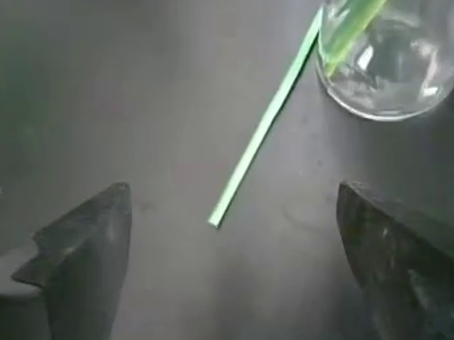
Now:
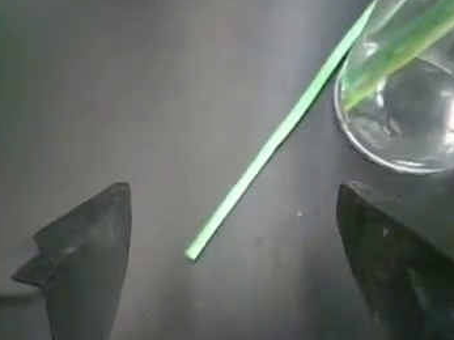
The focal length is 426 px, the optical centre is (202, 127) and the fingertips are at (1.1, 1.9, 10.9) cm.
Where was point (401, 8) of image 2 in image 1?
out of view
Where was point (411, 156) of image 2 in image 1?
[395, 105]
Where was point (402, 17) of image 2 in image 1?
out of view
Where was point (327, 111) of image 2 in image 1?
[314, 79]
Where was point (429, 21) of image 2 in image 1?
out of view
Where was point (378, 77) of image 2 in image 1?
[348, 42]
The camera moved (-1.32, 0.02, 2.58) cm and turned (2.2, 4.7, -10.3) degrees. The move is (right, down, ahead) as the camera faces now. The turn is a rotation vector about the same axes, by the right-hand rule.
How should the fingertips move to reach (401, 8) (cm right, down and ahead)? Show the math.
Same point in image 1: out of view, so can't triangulate
Depth by eye ≈ 13.0 cm
Right of the camera = (x − centre x) × depth / focal length = (401 − 202) × 13.0 / 426 = 6.1 cm
Down from the camera = (y − centre y) × depth / focal length = (8 − 127) × 13.0 / 426 = -3.6 cm
From the fingertips = (right, down, depth) − fingertips = (6.1, -3.6, 13.0) − (1.1, 1.9, 10.9) = (5.0, -5.5, 2.1) cm
If I closed now, would that point be between the fingertips? no
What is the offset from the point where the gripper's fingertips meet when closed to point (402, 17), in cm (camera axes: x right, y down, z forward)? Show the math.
Same point in image 1: out of view, so can't triangulate
Depth by eye ≈ 13.0 cm
Right of the camera = (x − centre x) × depth / focal length = (402 − 202) × 13.0 / 426 = 6.1 cm
Down from the camera = (y − centre y) × depth / focal length = (17 − 127) × 13.0 / 426 = -3.4 cm
From the fingertips = (right, down, depth) − fingertips = (6.1, -3.4, 13.0) − (1.1, 1.9, 10.9) = (5.0, -5.3, 2.1) cm
If I closed now, would that point be between the fingertips? no
